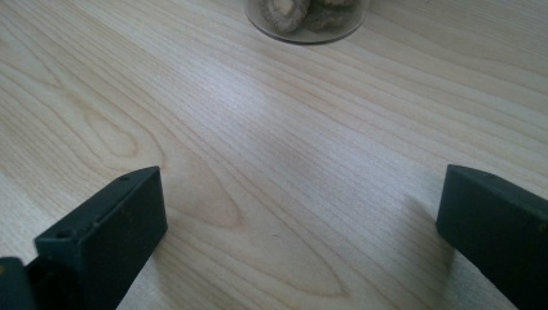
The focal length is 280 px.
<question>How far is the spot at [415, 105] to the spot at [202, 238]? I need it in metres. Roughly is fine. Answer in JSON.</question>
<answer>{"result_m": 0.08}</answer>
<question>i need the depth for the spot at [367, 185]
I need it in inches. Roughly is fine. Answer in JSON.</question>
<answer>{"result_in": 3}</answer>
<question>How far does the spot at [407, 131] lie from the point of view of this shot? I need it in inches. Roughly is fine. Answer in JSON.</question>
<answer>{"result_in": 4}</answer>
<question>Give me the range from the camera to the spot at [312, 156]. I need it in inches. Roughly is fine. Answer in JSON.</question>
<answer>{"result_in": 4}</answer>
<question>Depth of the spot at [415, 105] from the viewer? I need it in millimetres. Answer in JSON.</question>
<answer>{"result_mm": 99}</answer>
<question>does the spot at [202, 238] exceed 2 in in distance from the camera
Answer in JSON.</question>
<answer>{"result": true}</answer>
